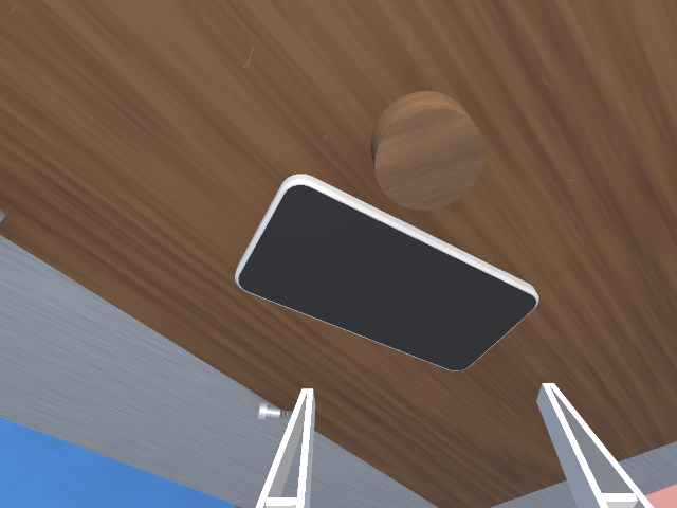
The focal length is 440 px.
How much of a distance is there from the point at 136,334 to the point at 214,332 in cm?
4.5

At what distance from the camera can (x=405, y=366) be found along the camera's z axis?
273 mm

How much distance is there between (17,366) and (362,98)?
26.0 centimetres

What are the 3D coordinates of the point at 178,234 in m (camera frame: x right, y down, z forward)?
(-0.077, -0.009, 0.213)

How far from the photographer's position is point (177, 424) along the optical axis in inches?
12.15

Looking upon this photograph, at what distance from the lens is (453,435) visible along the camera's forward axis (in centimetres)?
31.9

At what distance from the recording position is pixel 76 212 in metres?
0.20

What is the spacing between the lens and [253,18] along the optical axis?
158 millimetres

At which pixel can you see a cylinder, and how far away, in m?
[426, 150], 0.167 m

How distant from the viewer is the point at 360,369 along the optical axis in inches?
10.79

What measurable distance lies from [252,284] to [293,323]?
1.62 inches

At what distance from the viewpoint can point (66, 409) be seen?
29.6cm

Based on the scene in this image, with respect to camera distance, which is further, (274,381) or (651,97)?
(274,381)

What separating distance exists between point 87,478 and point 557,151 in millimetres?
552

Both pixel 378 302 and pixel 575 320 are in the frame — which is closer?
pixel 378 302

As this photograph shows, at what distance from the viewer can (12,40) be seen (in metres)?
0.16

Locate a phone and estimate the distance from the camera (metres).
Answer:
(379, 276), 0.219 metres

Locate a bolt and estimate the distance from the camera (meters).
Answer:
(272, 412), 0.287 meters

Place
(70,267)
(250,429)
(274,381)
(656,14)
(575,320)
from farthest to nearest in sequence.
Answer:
1. (250,429)
2. (274,381)
3. (575,320)
4. (70,267)
5. (656,14)

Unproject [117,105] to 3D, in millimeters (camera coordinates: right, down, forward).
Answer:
(-87, -59, 176)
